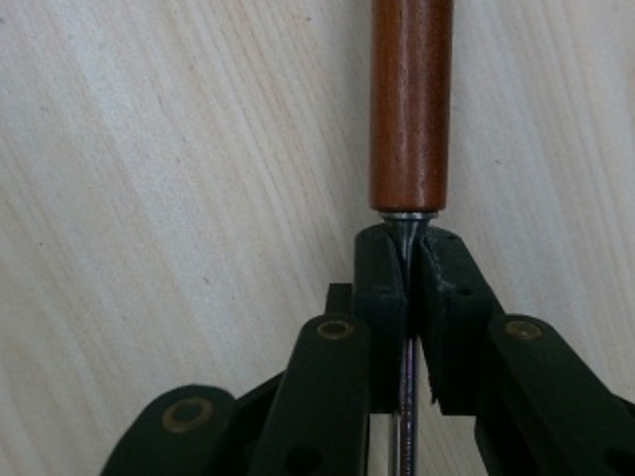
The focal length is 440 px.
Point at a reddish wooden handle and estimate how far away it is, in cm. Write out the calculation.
Location: (412, 17)
Edges: (372, 101), (448, 104)
Apparent span = √((448 − 372)² + (104 − 101)²) = 76 px
True span ≈ 1.5 cm
Distance from the camera = focal length × true span / apparent span = 440 × 1.5 / 76 = 8.7 cm
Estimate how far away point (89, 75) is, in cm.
10.4
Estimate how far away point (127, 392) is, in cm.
11.3
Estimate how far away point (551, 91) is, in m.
0.117
